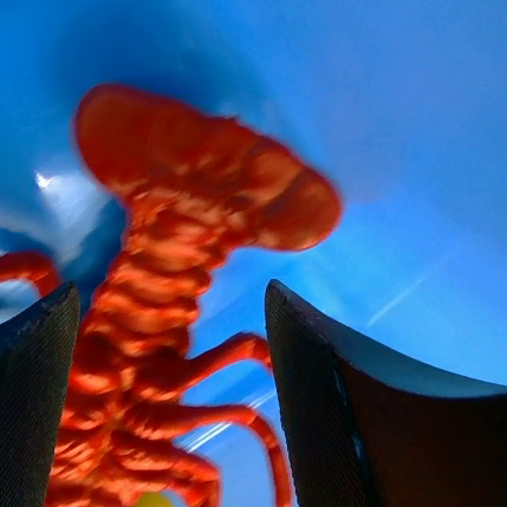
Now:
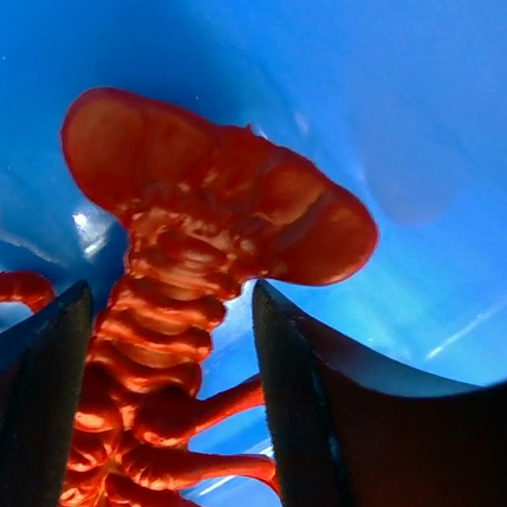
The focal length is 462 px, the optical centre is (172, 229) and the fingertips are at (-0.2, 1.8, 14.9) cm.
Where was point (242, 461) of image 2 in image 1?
[227, 410]
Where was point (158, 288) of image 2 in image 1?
[153, 262]
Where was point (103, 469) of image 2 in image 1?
[106, 426]
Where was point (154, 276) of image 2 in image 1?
[150, 251]
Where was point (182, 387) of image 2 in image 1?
[174, 348]
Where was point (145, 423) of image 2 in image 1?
[143, 383]
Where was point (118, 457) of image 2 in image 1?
[120, 414]
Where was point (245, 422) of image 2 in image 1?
[228, 375]
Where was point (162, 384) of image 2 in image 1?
[156, 347]
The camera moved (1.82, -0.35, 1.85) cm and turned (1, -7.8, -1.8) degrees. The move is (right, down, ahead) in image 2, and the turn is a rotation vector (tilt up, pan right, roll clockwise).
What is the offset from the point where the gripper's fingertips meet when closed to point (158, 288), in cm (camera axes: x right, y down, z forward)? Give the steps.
In image 1: (153, 262)
Lens distortion: small
With the camera's turn undone = (153, 262) rotated by (-1, 7.8, 1.8) degrees = (215, 271)
Shift in x = 215 - 158 = 57 px
Pixels from centre = 215 - 172 = 43 px
Depth = (focal length * move right - pixels from centre * move ahead) / shift = (462 * 1.82 - 43 * 1.85) / 57 = (840.84 - 79.55) / 57 = 761.29 / 57 = 13.4 cm
Right of the camera = (x - centre x) * depth / focal length = (158 - 172) * 13.4 / 462 = -0.4 cm
Down from the camera = (y - centre y) * depth / focal length = (288 - 229) * 13.4 / 462 = 1.7 cm
Offset = (right, down, depth) - fingertips = (-0.4, 1.7, 13.4) - (-0.2, 1.8, 14.9) = (-0.2, -0.1, -1.5) cm
Would closing now pinch that exact spot? maybe
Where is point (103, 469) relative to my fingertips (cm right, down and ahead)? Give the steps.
In image 1: (106, 426)
Lens distortion: small
With the camera's turn undone = (106, 426) rotated by (-1, 7.8, 1.8) degrees = (163, 432)
Shift in x = 163 - 103 = 60 px
Pixels from centre = 163 - 172 = -9 px
Depth = (focal length * move right - pixels from centre * move ahead) / shift = (462 * 1.82 - (-9) * 1.85) / 60 = (840.84 - (-16.65)) / 60 = 857.49 / 60 = 14.3 cm
Right of the camera ~ -2.1 cm
Down from the camera ~ 7.6 cm
Offset = (right, down, depth) - fingertips = (-2.1, 7.6, 14.3) - (-0.2, 1.8, 14.9) = (-1.9, 5.8, -0.6) cm
Would closing now pinch that exact spot? no
